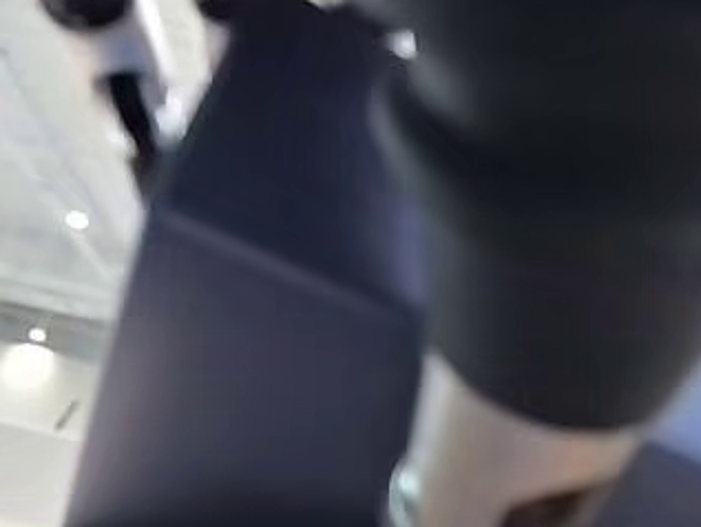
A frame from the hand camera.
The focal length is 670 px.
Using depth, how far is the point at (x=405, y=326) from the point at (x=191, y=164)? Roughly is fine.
0.03 m

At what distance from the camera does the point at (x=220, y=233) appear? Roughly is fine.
0.08 m

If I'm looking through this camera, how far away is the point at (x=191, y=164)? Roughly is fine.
0.09 m

